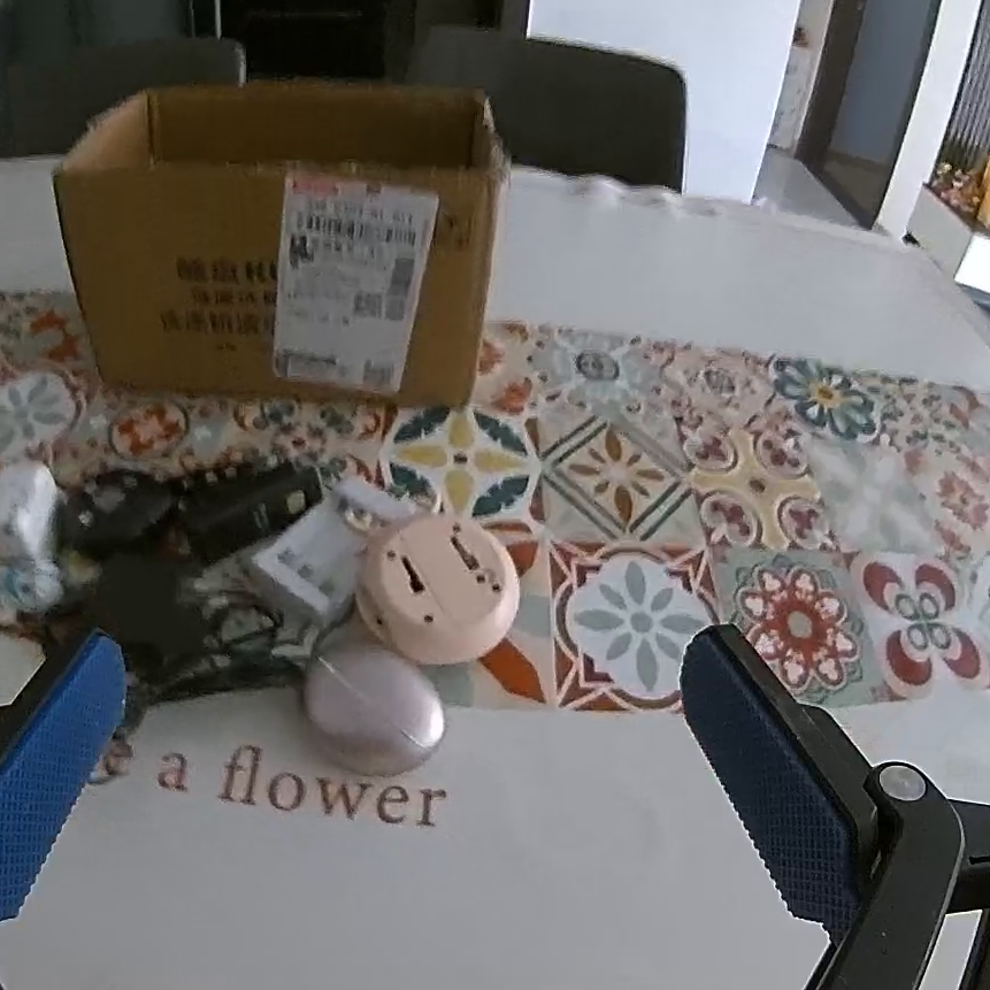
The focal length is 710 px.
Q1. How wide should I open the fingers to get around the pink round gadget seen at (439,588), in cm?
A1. About 7.0 cm.

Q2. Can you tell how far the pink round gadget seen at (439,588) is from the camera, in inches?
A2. About 11.7 in.

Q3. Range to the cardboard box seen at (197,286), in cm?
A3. About 37.4 cm.

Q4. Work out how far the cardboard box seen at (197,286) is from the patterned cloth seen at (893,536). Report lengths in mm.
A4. About 450 mm.

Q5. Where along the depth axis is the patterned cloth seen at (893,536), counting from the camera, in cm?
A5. About 36.9 cm.

